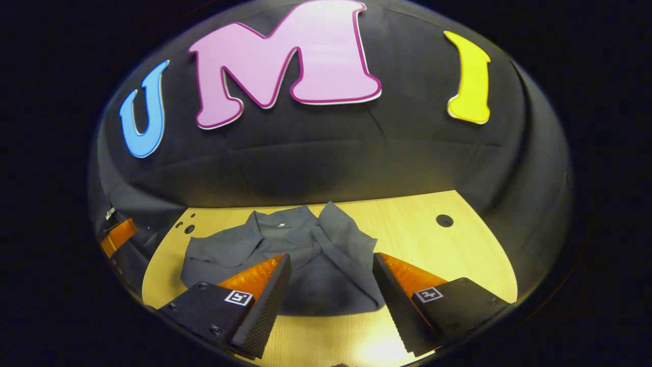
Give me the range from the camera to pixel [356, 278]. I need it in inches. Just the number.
9.7
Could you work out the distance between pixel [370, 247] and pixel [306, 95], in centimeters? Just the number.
34.4
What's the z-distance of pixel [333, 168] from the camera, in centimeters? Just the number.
37.5
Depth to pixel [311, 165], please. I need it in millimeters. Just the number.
363
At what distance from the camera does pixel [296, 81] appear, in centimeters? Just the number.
20.3
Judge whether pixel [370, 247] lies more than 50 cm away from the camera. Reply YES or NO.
NO
